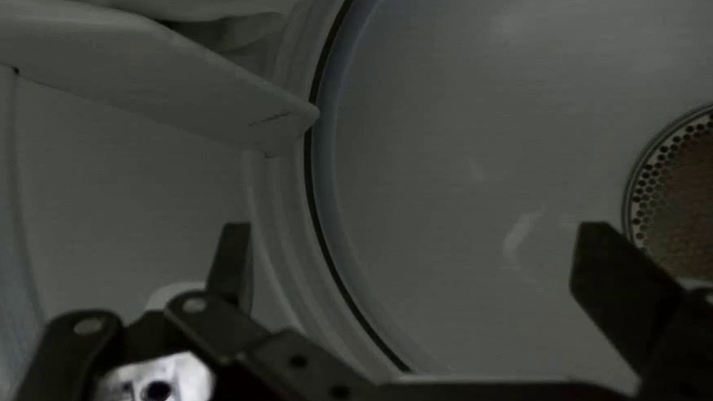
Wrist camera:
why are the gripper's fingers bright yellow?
they aren't yellow, the gripper's fingers are black.

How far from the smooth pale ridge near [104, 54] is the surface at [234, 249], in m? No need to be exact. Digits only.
0.32

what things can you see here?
gripper jaws, a drum-like interior, a pale fin, a holed panel, some pale fabric-like material

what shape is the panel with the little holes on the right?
it looks round, though part of it is cut off by the edge of the photo.

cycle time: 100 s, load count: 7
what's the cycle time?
100 s

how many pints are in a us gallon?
there are 8 pints in a us gallon.

